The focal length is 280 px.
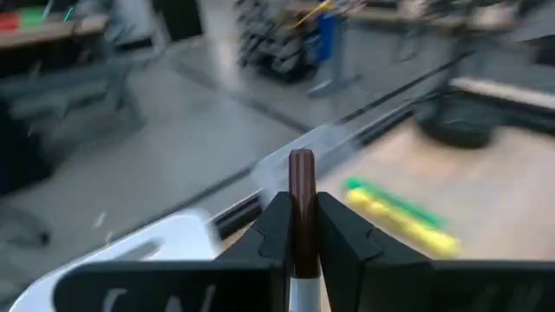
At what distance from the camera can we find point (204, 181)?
6.056 feet

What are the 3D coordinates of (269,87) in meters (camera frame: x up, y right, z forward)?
(0.793, -0.118, 3.150)

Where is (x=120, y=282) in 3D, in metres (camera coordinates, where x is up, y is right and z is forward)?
(-0.016, -0.020, 0.035)

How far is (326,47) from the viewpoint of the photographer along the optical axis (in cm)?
324.4

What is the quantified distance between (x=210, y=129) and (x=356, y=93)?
148.2 cm

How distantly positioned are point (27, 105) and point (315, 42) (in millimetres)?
2825

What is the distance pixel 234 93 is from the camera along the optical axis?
3106 millimetres

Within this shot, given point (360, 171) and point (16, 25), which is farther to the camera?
point (16, 25)

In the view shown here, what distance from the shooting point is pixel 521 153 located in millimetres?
411

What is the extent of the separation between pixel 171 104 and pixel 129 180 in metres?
1.30

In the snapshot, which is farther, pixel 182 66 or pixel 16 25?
pixel 182 66

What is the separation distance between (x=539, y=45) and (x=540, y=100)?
1615 millimetres

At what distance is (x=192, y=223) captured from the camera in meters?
0.24

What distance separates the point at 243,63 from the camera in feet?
11.93

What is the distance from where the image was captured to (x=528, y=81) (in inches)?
90.58

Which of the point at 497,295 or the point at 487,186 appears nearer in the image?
the point at 497,295

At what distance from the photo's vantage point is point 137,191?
5.883 ft

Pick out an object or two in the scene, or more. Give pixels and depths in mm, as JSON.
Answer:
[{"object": "brown cap", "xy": [303, 238], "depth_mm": 95}]
